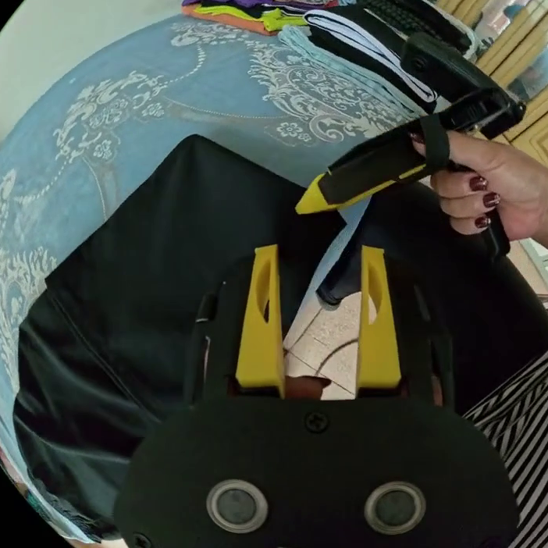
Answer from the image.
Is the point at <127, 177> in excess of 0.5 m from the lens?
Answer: No.
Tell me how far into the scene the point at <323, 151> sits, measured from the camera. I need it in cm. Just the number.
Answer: 34.5
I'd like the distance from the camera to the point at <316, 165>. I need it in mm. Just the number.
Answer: 337
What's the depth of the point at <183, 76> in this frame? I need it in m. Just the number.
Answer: 0.373
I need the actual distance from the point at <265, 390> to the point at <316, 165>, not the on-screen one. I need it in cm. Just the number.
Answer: 35.7
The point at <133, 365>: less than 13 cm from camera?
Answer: No.
